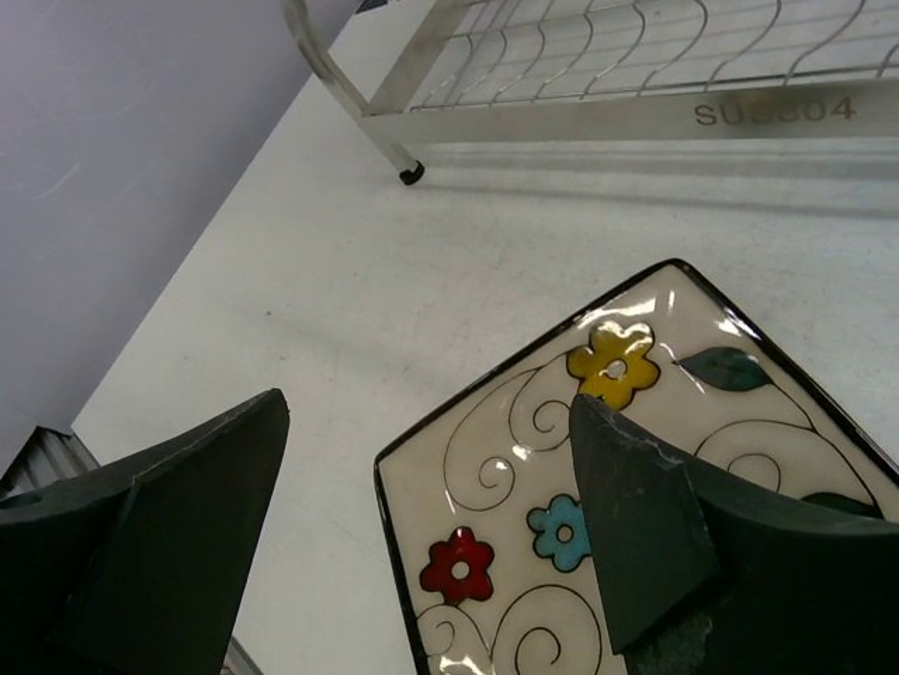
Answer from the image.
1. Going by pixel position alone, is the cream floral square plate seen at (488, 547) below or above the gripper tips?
below
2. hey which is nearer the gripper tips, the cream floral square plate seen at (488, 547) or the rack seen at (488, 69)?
the cream floral square plate
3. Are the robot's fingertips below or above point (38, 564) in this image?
above
